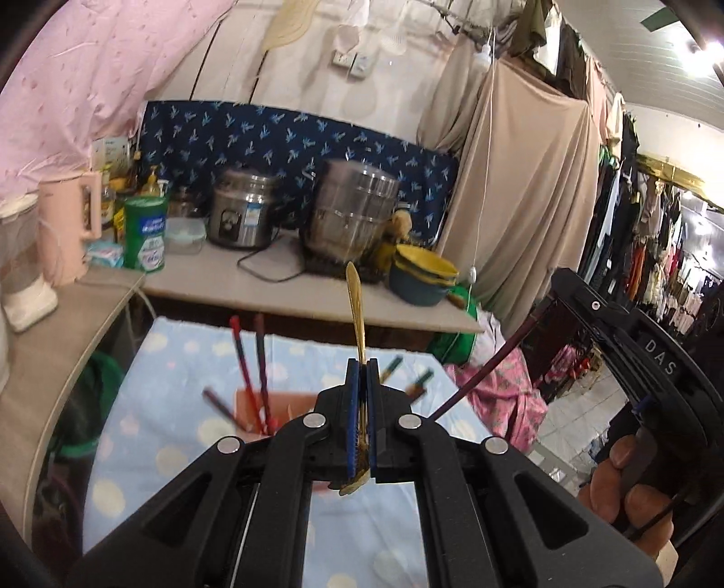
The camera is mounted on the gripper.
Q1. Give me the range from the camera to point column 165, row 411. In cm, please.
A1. Approximately 31 centimetres.

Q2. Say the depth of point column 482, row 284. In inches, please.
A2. Looks like 55 inches.

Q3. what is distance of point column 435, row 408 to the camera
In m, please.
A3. About 0.53 metres from the camera.

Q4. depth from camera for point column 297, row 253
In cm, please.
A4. Approximately 100 centimetres.

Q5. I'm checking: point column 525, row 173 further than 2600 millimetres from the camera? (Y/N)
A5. N

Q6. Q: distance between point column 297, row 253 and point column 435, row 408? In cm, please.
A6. Estimated: 72 centimetres.

